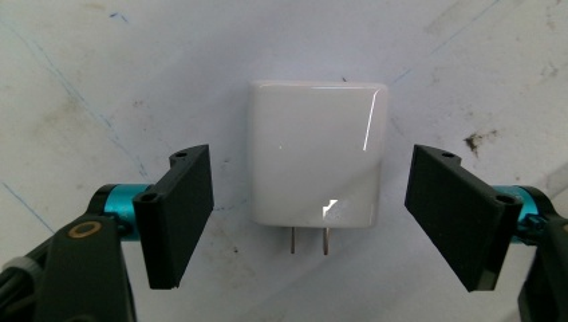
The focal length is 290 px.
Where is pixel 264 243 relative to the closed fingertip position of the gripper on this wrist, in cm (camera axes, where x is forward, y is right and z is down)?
(1.2, -1.8, 2.8)

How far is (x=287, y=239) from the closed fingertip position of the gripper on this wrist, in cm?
2.9

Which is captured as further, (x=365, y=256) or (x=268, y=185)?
(x=365, y=256)

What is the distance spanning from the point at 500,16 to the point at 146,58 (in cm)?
13.7

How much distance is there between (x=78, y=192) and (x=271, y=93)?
0.316 feet

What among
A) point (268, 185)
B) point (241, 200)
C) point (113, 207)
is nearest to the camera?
point (113, 207)

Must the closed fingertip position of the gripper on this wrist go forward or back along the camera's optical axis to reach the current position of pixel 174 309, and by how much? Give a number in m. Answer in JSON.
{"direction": "forward", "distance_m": 0.018}

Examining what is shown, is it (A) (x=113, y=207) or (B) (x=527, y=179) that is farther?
(B) (x=527, y=179)

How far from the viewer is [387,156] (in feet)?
0.386

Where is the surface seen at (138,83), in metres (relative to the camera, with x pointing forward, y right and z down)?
(0.117, -0.059, -0.031)

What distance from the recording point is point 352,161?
9.9 cm

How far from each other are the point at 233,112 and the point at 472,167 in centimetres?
9.9

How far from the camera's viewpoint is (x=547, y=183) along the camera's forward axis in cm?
11.7

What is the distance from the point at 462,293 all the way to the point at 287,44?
12.8 centimetres

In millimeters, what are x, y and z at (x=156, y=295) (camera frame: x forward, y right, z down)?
(131, -58, 61)

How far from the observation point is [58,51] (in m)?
0.116

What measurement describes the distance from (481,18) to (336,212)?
92 mm

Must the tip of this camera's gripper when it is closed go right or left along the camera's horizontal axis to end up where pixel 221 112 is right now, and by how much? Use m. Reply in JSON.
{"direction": "left", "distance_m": 0.035}

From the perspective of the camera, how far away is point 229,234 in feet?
0.411

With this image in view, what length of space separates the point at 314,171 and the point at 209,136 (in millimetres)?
47

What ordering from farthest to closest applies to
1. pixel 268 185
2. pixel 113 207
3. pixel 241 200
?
pixel 241 200 > pixel 268 185 > pixel 113 207

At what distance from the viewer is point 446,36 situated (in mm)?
110

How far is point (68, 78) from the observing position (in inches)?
4.64

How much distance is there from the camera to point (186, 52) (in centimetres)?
11.5

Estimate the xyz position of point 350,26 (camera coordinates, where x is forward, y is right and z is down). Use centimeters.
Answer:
(11.1, 2.5, -5.2)

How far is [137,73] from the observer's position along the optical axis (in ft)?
0.382
